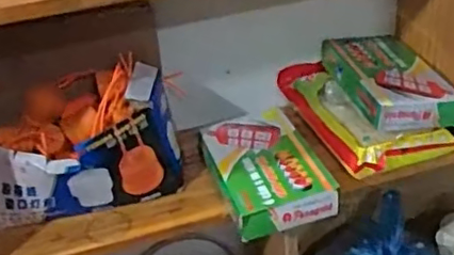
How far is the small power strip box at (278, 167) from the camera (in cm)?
77.5
